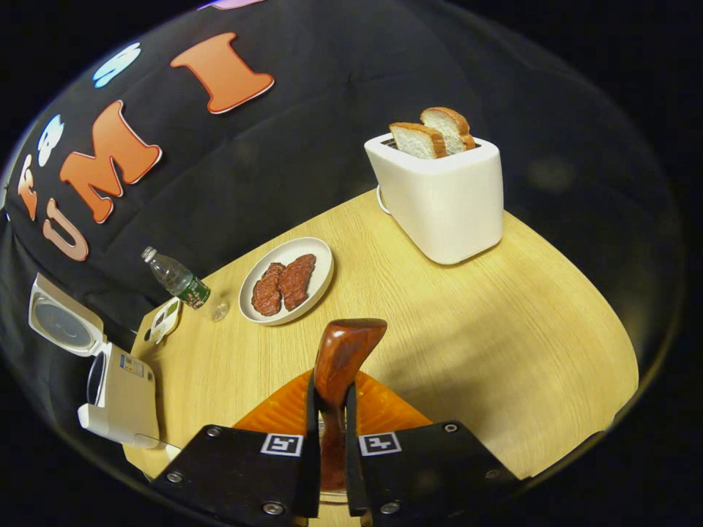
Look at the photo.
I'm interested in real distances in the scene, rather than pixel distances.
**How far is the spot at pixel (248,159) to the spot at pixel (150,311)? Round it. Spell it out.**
seventy-eight centimetres

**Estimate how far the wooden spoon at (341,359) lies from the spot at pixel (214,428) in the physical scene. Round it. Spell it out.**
seven centimetres

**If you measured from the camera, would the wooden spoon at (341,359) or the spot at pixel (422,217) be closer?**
the wooden spoon at (341,359)

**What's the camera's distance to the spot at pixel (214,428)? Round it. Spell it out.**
six centimetres

